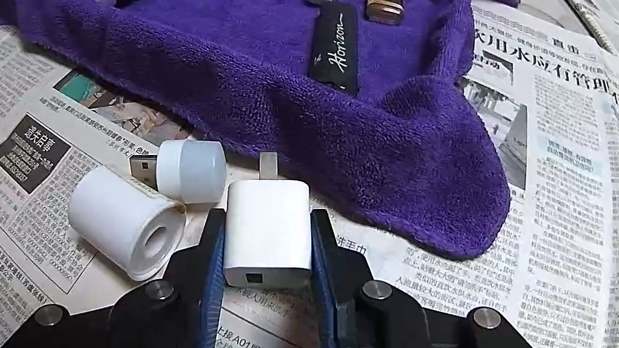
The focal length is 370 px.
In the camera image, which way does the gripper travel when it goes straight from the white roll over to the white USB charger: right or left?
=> Right
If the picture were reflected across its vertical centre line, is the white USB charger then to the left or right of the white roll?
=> Left
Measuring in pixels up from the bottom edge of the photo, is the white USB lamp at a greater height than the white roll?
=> Yes
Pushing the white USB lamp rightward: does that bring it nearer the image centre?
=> Yes
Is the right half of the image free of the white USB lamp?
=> Yes
